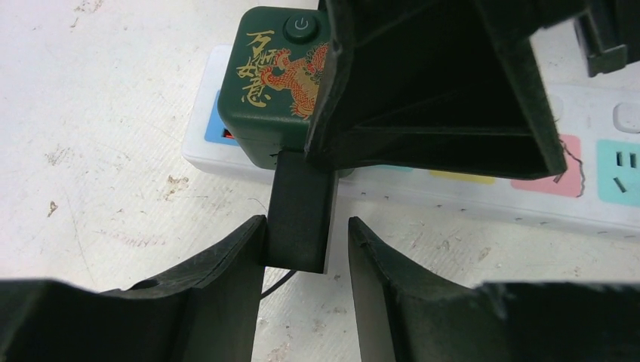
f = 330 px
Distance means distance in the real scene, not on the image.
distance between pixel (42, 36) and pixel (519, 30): 13.0 inches
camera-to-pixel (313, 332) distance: 8.2 inches
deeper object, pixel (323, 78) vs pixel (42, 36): pixel (42, 36)
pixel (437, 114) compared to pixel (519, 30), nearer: pixel (519, 30)
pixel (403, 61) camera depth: 2.5 inches
